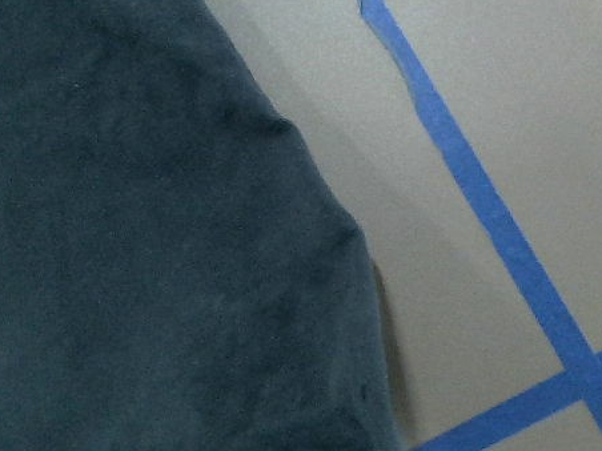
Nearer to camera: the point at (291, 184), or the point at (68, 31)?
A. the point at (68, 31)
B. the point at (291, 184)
B
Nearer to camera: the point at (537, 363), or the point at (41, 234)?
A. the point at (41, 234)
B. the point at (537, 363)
B
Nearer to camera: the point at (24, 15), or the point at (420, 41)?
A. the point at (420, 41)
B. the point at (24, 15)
A
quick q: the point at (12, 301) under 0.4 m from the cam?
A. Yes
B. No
A
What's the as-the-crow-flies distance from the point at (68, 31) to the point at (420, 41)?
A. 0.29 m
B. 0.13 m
B
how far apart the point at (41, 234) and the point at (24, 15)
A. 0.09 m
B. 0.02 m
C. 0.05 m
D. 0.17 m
A
